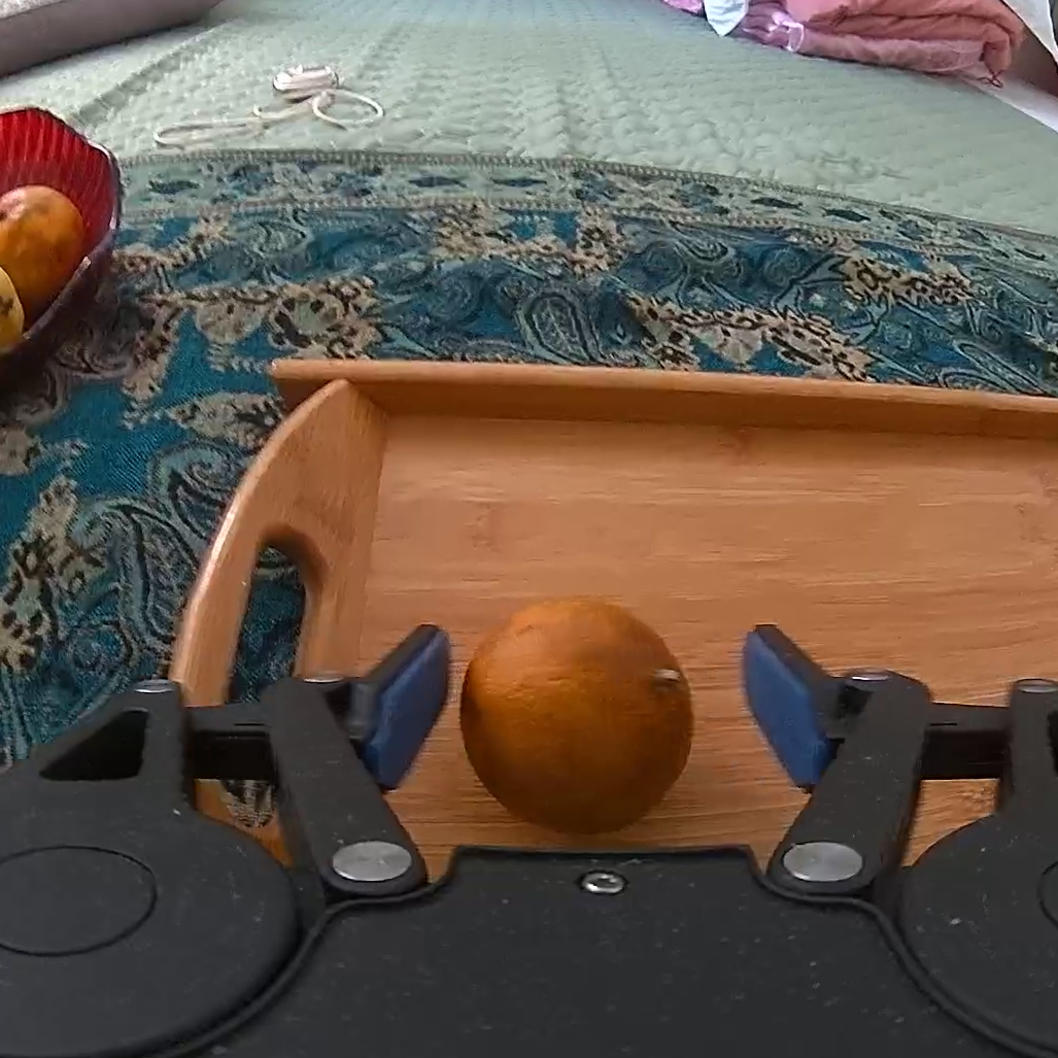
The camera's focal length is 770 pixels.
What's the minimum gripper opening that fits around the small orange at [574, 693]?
4.3 centimeters
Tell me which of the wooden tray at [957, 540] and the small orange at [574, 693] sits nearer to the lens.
the small orange
